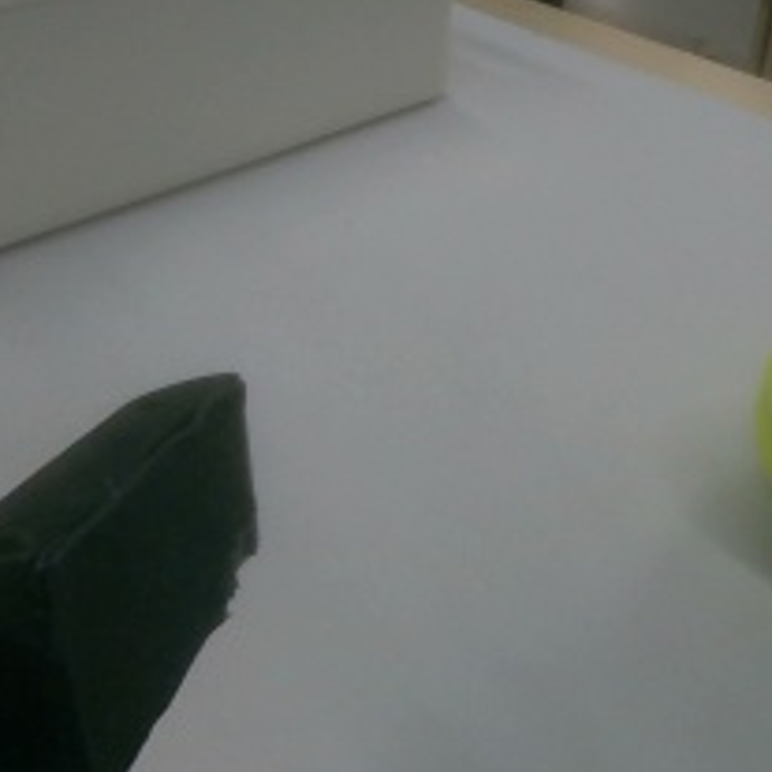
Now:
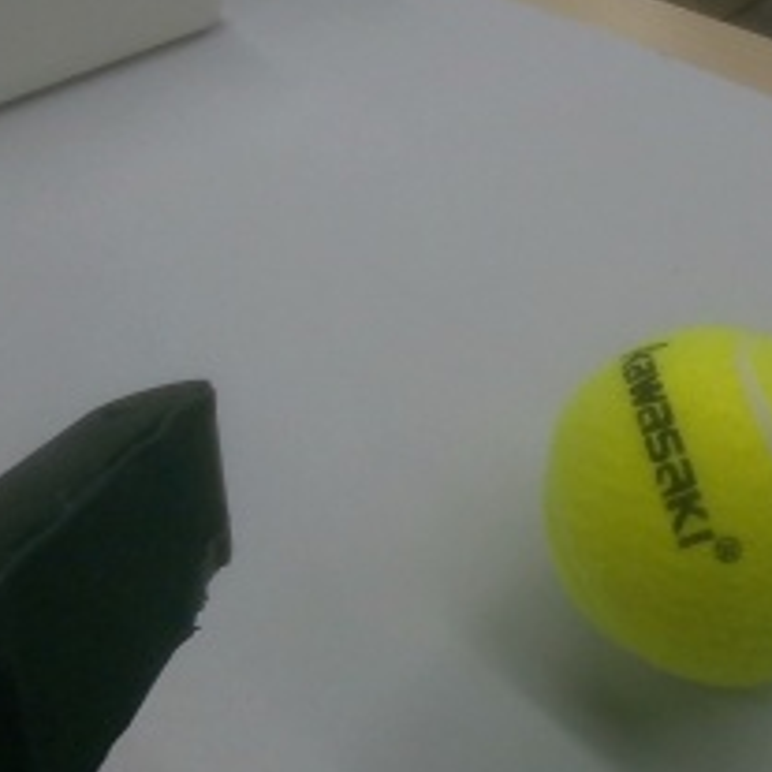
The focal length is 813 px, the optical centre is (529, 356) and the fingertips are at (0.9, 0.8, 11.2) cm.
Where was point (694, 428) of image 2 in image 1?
out of view
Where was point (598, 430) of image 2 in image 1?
out of view
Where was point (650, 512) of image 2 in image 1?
out of view
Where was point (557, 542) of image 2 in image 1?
[771, 436]
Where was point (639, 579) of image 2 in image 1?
out of view
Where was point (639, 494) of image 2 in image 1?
out of view
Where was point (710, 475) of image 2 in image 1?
out of view
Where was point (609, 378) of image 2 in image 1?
out of view
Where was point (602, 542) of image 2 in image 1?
out of view
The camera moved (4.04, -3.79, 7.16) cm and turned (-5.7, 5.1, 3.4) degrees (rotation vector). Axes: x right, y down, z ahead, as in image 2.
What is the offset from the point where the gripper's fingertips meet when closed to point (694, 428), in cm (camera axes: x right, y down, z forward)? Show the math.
Same point in image 1: out of view, so can't triangulate
Estimated depth ~ 13.1 cm
Right of the camera = (x - centre x) * depth / focal length = (694 - 529) * 13.1 / 813 = 2.7 cm
Down from the camera = (y - centre y) * depth / focal length = (428 - 356) * 13.1 / 813 = 1.2 cm
Offset = (right, down, depth) - fingertips = (2.7, 1.2, 13.1) - (0.9, 0.8, 11.2) = (1.8, 0.4, 1.9) cm
Is that point where the fingertips would close? no
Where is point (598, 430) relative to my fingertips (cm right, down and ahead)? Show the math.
Same point in image 1: out of view, so can't triangulate
Estimated depth ~ 13.9 cm
Right of the camera = (x - centre x) * depth / focal length = (598 - 529) * 13.9 / 813 = 1.2 cm
Down from the camera = (y - centre y) * depth / focal length = (430 - 356) * 13.9 / 813 = 1.3 cm
Offset = (right, down, depth) - fingertips = (1.2, 1.3, 13.9) - (0.9, 0.8, 11.2) = (0.3, 0.5, 2.7) cm
Is that point where the fingertips would close? no
